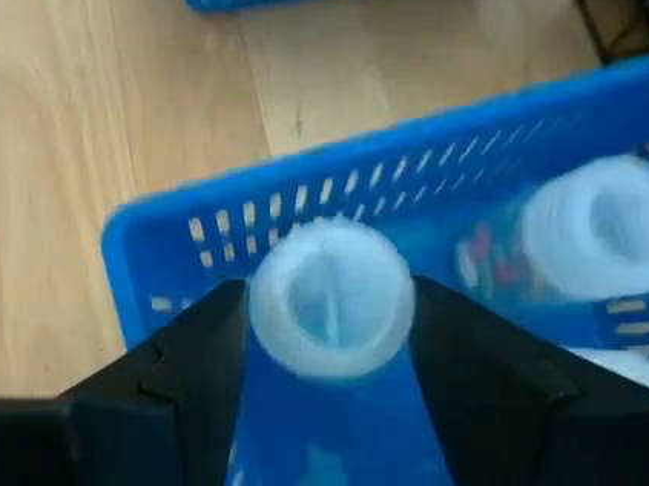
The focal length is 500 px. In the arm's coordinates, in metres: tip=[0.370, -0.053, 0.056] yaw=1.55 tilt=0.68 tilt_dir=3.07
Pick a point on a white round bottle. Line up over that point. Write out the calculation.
White round bottle: pixel (329, 302)
Spot straight below the gripper: (328, 297)
Error right in the picture ~ -0.001 m
Error up in the picture ~ -0.002 m
Picture right, in the arm's axes = (cos(yaw), sin(yaw)) = (cos(1.55), sin(1.55)) = (0.021, 1.000)
Picture up, in the arm's axes = (-sin(yaw), cos(yaw)) = (-1.000, 0.021)
Move = error right * picture right + error up * picture up = -0.001 * (0.021, 1.000) + (-0.002) * (-1.000, 0.021) = (0.002, -0.001) m
New position = tip + move = (0.370, -0.053) + (0.002, -0.001) = (0.372, -0.054) m
Length of the move = sqrt(0.002**2 + (-0.001)**2) = 0.002 m
Lined up before moving (within 0.02 m)? 0.002 < 0.02, so yes
